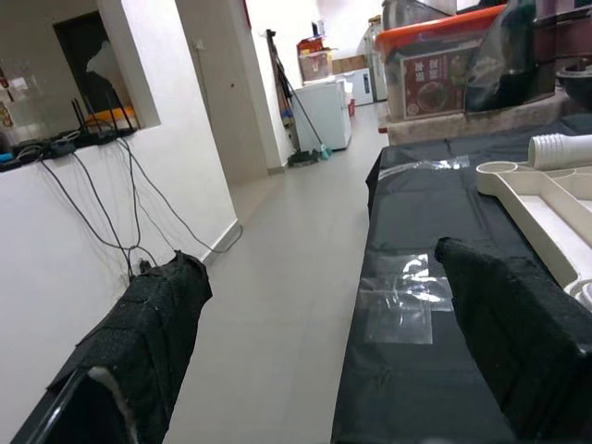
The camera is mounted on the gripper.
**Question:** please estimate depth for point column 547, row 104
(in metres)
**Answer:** 1.068 m.

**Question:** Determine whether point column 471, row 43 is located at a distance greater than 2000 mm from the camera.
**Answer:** No.

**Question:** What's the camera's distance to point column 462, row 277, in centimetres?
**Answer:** 9.5 cm.

